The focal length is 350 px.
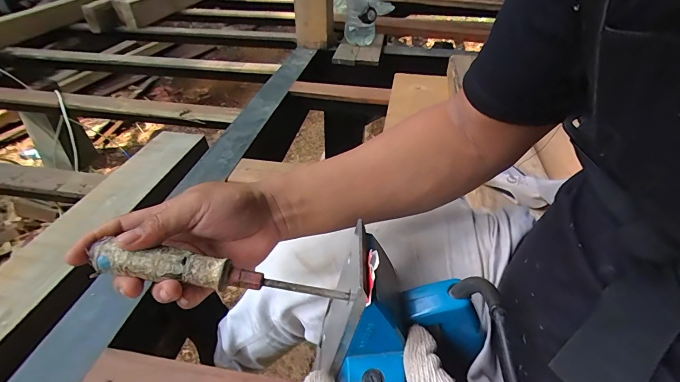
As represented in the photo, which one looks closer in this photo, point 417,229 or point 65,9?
point 417,229

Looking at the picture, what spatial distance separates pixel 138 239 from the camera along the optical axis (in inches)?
9.99

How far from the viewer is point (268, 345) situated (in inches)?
21.98

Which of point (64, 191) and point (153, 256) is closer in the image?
point (153, 256)

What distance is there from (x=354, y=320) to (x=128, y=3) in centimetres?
282.7

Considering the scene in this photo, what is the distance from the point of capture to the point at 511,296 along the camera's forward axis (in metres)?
0.269

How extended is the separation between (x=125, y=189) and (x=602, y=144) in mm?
974

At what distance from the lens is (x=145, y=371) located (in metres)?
0.492

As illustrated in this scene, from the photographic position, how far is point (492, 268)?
0.348m

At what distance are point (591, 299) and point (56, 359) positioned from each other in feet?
2.120

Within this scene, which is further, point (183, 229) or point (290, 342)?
point (290, 342)

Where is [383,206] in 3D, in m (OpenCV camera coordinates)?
(0.042, 0.015, 0.343)

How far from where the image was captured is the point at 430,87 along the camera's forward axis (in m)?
1.244

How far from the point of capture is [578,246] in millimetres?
214

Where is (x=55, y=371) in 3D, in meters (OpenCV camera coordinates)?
(-0.392, 0.249, 0.488)

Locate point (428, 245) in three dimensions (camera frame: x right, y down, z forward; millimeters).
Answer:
(98, 60, 391)

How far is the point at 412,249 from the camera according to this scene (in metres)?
0.391

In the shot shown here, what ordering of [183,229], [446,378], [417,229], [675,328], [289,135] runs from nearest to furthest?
1. [675,328]
2. [446,378]
3. [183,229]
4. [417,229]
5. [289,135]

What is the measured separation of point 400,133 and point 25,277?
0.757m

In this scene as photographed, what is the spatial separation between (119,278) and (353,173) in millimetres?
206

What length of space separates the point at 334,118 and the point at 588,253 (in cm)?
170.0

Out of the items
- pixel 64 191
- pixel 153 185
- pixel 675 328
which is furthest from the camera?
pixel 64 191

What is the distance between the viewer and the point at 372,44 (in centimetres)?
163.4
